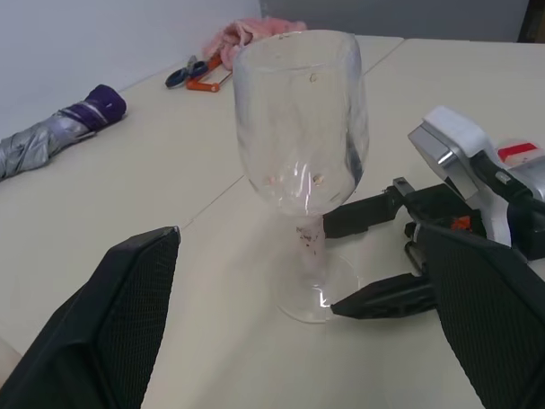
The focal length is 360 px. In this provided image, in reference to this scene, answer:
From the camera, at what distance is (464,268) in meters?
0.080

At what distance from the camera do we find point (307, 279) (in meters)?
0.274

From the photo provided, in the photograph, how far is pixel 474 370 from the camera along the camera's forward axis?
0.249 feet

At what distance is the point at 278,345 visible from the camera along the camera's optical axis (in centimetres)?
23.6

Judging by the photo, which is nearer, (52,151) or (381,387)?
(381,387)

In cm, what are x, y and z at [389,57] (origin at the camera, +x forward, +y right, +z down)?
(59.3, 19.6, -24.5)

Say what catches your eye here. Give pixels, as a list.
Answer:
- glass (299, 125)

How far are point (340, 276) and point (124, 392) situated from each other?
0.728 feet

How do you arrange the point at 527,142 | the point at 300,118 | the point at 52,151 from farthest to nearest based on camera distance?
the point at 52,151, the point at 527,142, the point at 300,118

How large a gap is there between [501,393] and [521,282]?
22 mm

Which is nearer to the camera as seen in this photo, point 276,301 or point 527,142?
point 276,301

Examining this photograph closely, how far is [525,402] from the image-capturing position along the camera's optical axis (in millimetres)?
62

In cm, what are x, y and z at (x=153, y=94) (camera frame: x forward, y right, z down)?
(61.8, -20.8, -19.2)

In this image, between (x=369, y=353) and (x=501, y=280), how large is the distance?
174 mm

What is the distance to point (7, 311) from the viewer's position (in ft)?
0.947

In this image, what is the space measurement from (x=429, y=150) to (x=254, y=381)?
0.175 m

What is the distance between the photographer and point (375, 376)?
0.210m

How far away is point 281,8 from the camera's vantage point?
0.833 meters
